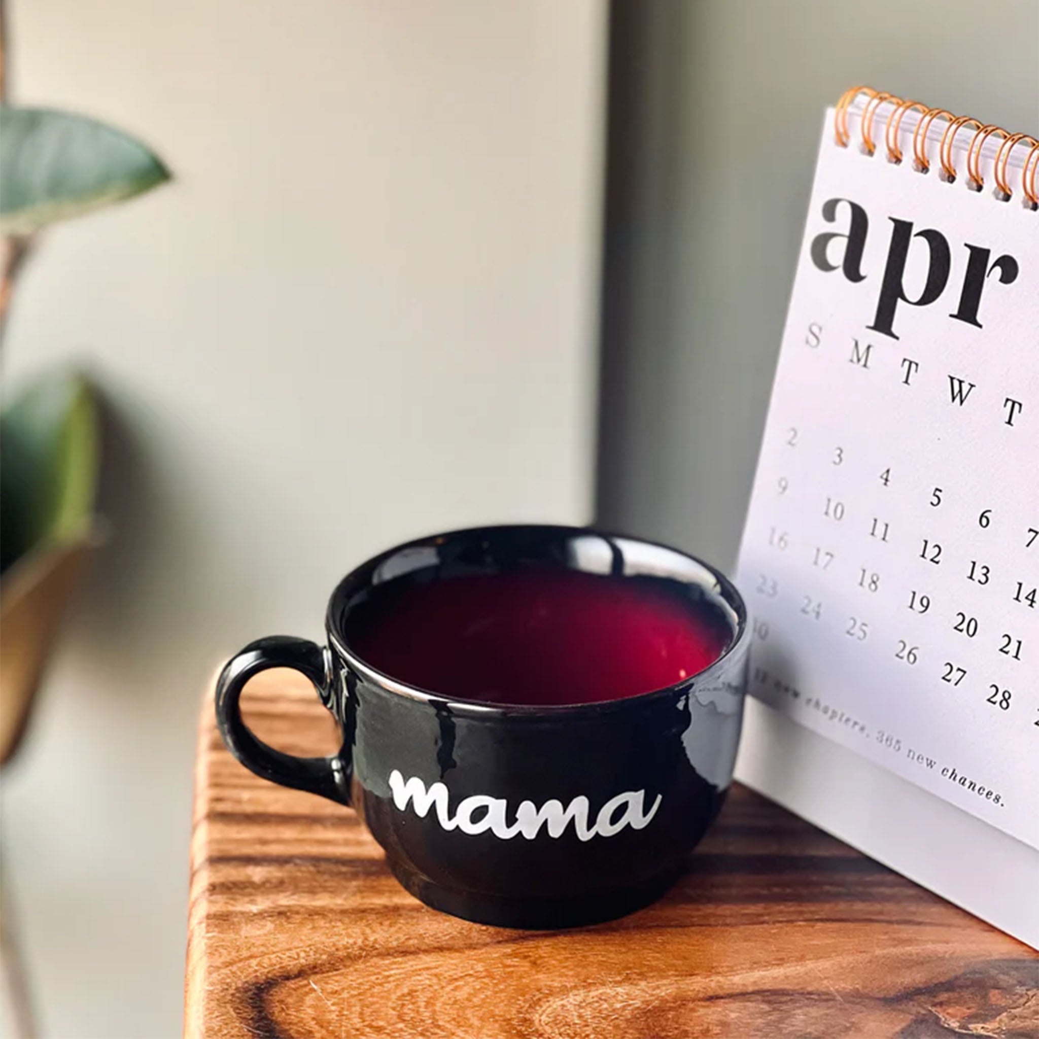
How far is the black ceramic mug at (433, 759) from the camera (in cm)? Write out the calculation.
Edges: (215, 716), (744, 716)
Physical size ≈ 14.1 cm
Size in pixels = 744 − 215 = 529 px
Focal length ≈ 1290 px
Distance from the camera = focal length × physical size ÷ size in pixels = 1290 × 14.1 ÷ 529 = 34.4 cm
